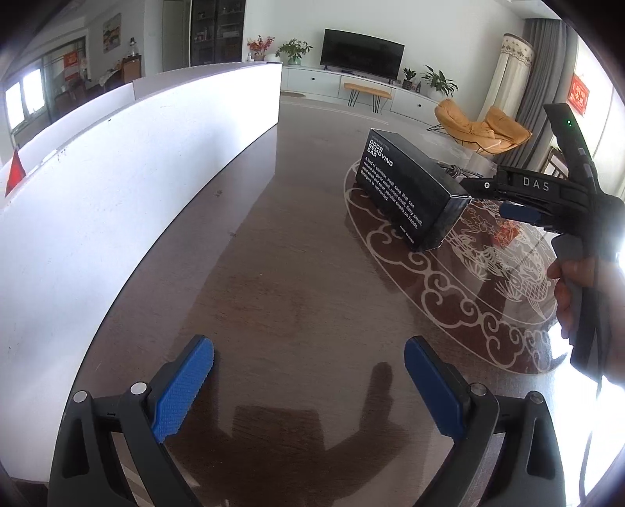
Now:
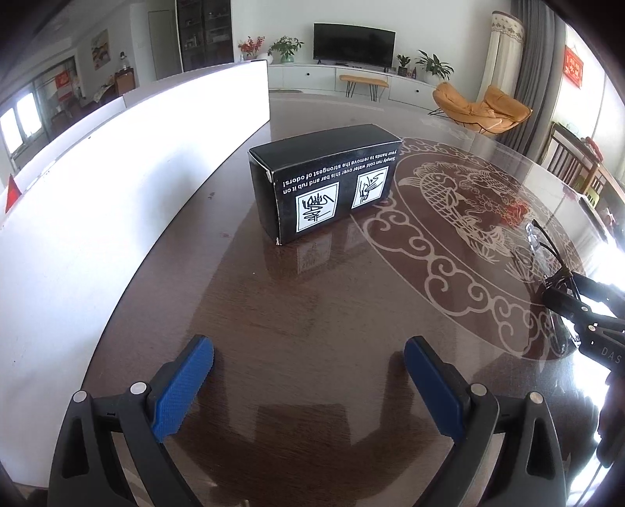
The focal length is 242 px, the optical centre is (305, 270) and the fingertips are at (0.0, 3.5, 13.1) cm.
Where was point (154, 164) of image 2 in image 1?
[166, 156]
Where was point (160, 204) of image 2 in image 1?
[168, 198]
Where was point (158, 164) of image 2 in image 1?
[170, 157]
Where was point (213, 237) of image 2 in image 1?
[218, 234]
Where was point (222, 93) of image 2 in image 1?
[237, 92]
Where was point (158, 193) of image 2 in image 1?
[167, 186]
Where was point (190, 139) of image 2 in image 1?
[205, 134]
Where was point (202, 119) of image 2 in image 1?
[216, 116]
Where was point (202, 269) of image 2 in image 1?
[205, 265]
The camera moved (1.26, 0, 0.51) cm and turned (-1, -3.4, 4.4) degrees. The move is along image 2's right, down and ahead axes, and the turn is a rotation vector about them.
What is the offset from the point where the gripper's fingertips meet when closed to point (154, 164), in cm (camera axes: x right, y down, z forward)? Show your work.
In image 1: (166, 156)
Lens distortion: too large to triangulate
Estimated depth ≈ 13.8 cm
Right of the camera ≈ -11.0 cm
Down from the camera ≈ -7.7 cm
From the fingertips = (right, down, depth) − fingertips = (-11.0, -7.7, 13.8) − (0.0, 3.5, 13.1) = (-11.0, -11.2, 0.7) cm
Would the fingertips close on that exact spot? no
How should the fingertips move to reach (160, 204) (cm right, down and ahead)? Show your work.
In image 1: (168, 198)
Lens distortion: too large to triangulate
Estimated depth ≈ 16.0 cm
Right of the camera ≈ -11.4 cm
Down from the camera ≈ -5.2 cm
From the fingertips = (right, down, depth) − fingertips = (-11.4, -5.2, 16.0) − (0.0, 3.5, 13.1) = (-11.4, -8.7, 2.9) cm
Would the fingertips close on that exact spot? no
